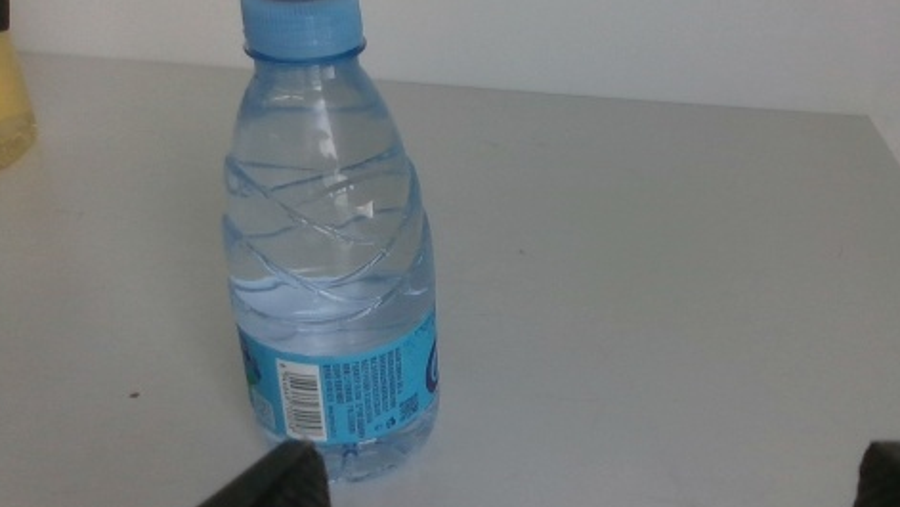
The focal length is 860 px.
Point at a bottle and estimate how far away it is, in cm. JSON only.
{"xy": [327, 236], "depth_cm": 25.0}
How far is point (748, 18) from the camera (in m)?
0.580
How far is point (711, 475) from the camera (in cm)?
31.0
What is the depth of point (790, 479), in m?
0.311
